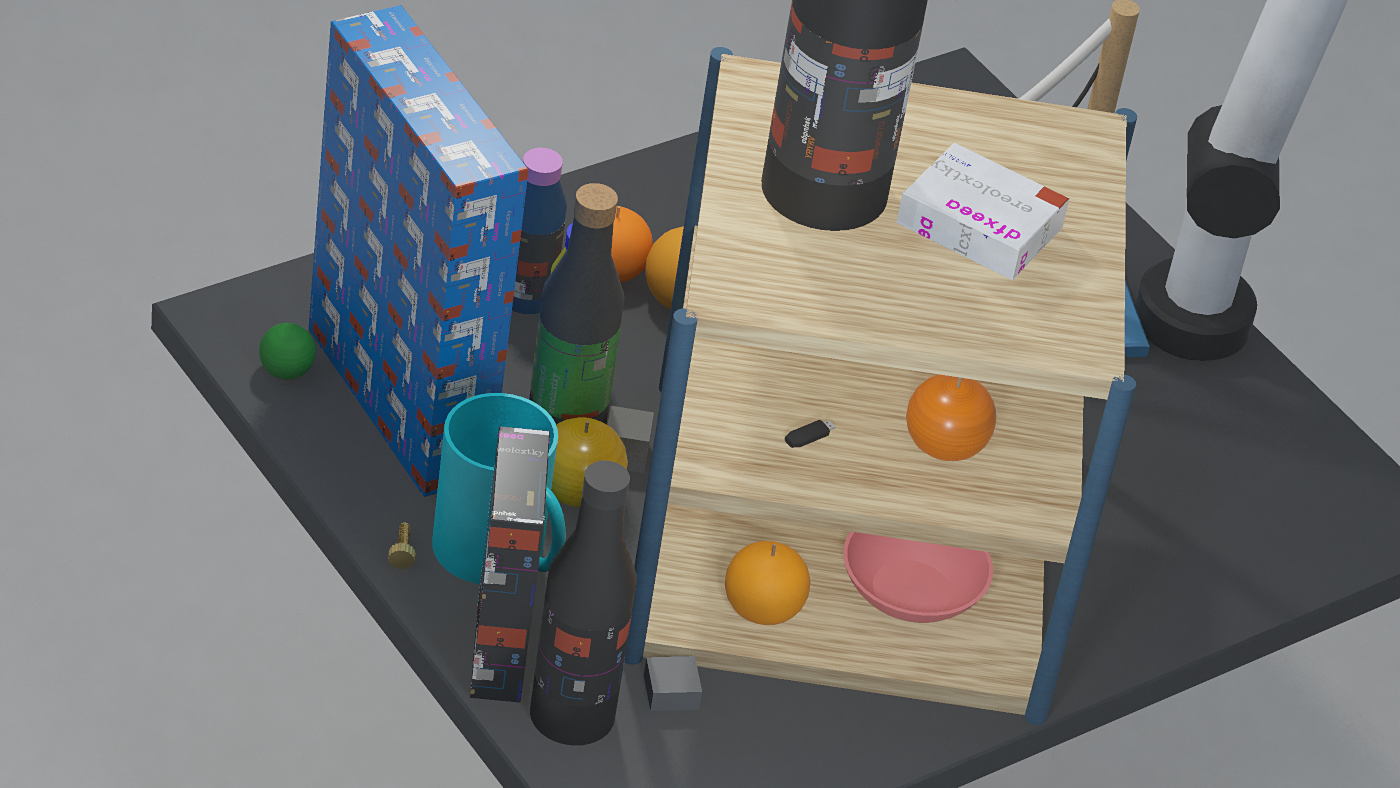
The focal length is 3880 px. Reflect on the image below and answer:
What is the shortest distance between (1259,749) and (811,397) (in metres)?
1.086

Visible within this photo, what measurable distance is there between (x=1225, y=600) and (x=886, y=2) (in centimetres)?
61.7

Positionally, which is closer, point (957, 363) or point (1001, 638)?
point (957, 363)

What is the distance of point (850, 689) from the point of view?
2.769 metres

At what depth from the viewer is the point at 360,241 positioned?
111.77 inches

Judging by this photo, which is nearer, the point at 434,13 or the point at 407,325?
the point at 407,325

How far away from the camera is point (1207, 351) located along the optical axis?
3069 millimetres

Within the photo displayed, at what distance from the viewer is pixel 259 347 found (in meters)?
2.921

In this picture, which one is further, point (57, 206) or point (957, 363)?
point (57, 206)

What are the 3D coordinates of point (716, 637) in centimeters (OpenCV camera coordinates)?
(1.2, 17.3, 276.7)

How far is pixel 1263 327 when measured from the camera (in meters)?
4.125

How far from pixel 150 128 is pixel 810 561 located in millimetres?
1523

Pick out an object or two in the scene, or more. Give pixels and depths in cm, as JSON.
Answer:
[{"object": "block", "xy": [672, 683], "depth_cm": 272.6}, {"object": "bottle", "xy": [539, 228], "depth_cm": 296.5}]

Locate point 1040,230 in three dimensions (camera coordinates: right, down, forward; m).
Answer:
(0.230, -0.110, 2.620)

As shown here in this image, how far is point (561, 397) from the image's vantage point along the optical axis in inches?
112.89

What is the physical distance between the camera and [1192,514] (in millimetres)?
2947

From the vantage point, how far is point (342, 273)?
2887 millimetres

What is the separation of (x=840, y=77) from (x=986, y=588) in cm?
44.0
